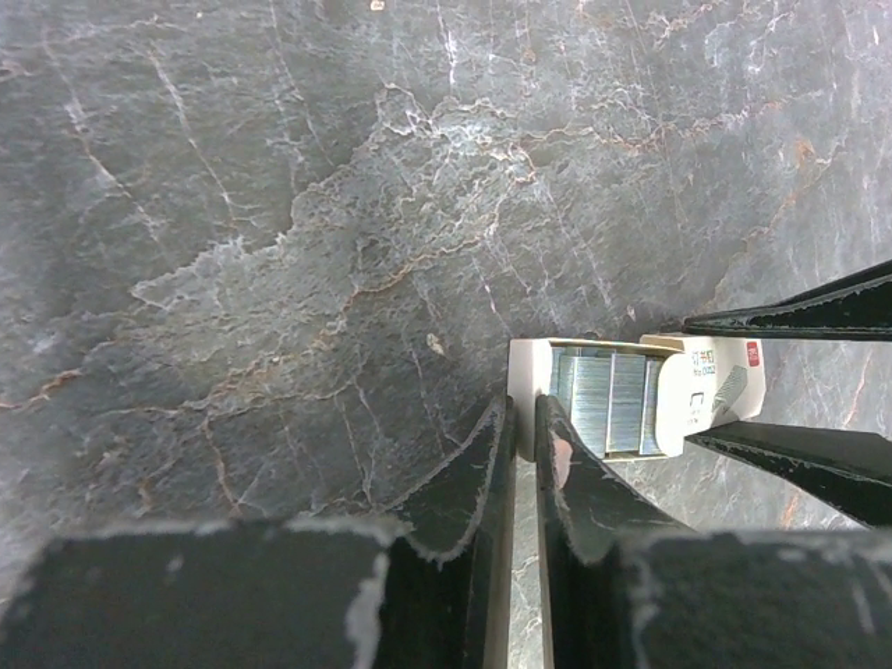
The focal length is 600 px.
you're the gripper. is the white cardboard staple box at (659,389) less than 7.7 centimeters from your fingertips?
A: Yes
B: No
A
